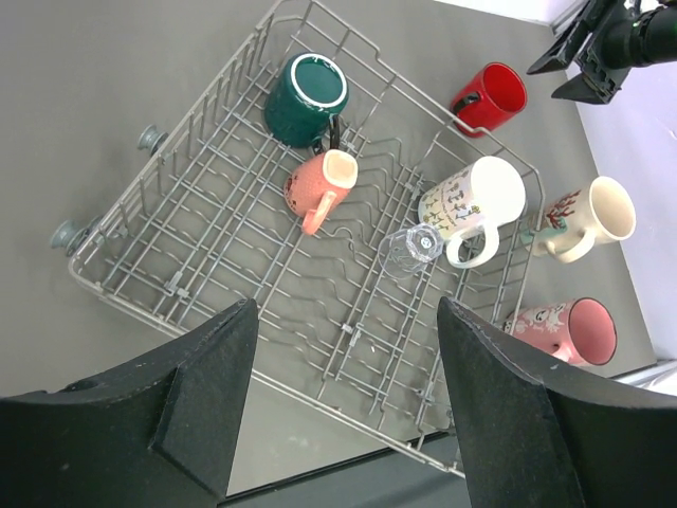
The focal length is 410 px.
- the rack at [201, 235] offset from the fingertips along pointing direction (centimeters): 24.0
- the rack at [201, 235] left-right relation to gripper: left
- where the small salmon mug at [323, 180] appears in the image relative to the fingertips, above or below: above
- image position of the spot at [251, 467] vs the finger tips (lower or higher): lower
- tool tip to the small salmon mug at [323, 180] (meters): 0.317
